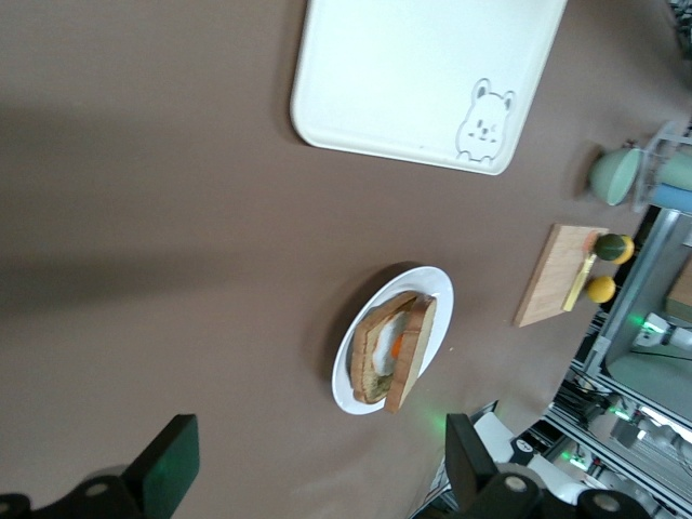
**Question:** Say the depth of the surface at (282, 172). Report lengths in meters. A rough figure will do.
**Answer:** That's 0.37 m.

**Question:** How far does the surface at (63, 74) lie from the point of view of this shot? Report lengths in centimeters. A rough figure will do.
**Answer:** Roughly 24 cm.

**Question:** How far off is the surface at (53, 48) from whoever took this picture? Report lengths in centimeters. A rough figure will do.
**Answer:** 23 cm, roughly.

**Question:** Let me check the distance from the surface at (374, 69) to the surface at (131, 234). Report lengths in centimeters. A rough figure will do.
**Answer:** Roughly 26 cm.

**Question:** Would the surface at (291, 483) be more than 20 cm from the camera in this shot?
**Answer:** Yes.

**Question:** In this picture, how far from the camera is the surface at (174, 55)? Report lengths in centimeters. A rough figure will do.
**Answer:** It's roughly 28 cm from the lens.

